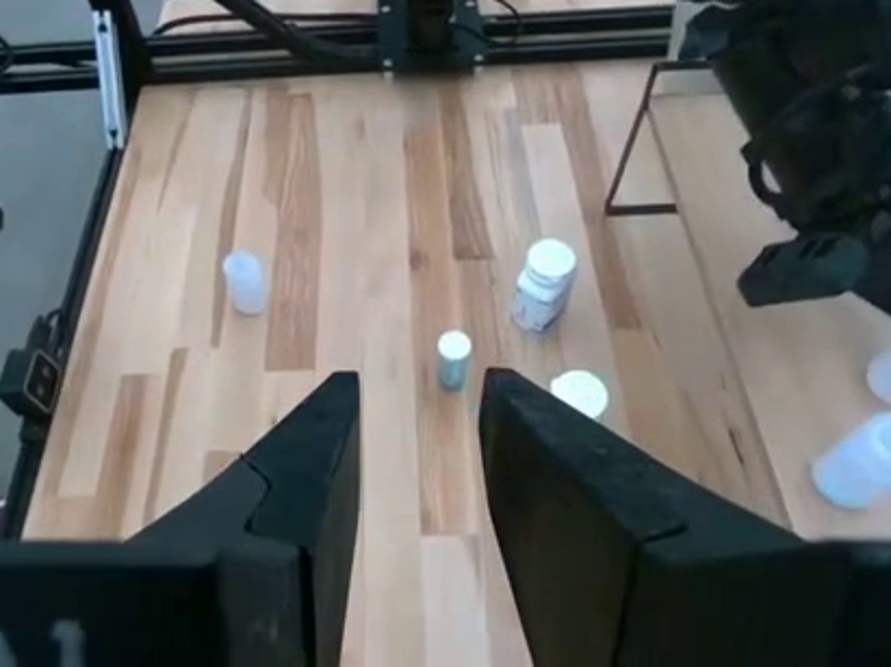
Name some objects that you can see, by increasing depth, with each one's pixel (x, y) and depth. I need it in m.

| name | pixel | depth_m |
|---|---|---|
| translucent white bottle | [454, 347] | 0.565 |
| white bottle cap | [454, 345] | 0.566 |
| translucent white bottle | [547, 276] | 0.574 |
| white bottle cap | [551, 260] | 0.579 |
| translucent white bottle | [248, 289] | 0.641 |

